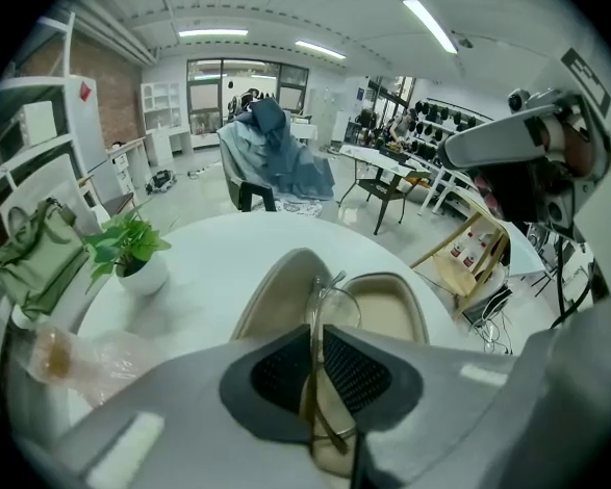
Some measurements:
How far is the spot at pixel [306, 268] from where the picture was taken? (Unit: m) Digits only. 0.14
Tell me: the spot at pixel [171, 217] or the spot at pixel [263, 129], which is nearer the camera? spot at pixel [263, 129]
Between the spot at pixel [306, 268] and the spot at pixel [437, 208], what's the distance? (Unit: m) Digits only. 2.88
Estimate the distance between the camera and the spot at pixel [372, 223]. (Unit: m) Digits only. 1.60
